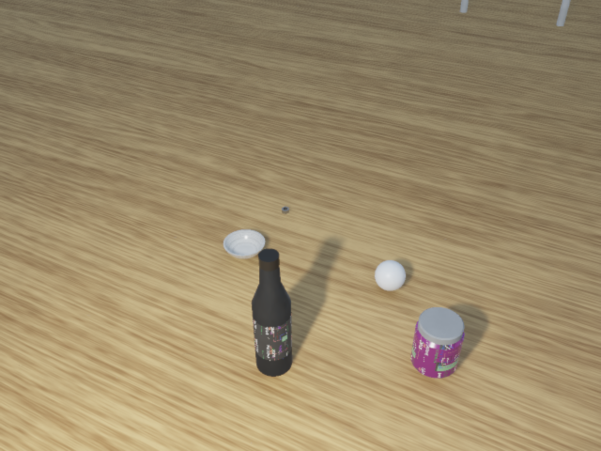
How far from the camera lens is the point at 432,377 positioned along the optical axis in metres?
0.927

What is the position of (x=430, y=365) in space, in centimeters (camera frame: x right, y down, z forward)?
(20.4, 22.0, 91.4)

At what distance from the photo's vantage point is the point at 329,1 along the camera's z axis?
2532 mm

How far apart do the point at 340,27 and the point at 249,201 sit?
3.949 ft

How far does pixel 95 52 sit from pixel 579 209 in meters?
1.664

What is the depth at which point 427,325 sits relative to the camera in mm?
898

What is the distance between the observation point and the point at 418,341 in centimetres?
90.9

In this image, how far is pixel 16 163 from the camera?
1468mm

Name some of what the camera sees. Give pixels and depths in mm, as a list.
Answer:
- bowl (244, 243): 1202 mm
- ball (390, 275): 1059 mm
- jar (438, 342): 882 mm
- bottle (271, 318): 857 mm

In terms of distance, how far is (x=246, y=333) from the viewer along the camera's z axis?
1.013m

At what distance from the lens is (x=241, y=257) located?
3.764ft

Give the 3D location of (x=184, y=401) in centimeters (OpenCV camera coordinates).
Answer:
(-18.0, 27.3, 90.2)

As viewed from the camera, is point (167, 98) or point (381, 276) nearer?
point (381, 276)

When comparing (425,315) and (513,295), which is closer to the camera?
(425,315)

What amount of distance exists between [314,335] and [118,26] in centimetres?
176.6

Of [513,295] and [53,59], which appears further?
[53,59]

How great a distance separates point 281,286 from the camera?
853mm

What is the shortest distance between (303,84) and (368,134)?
377 mm
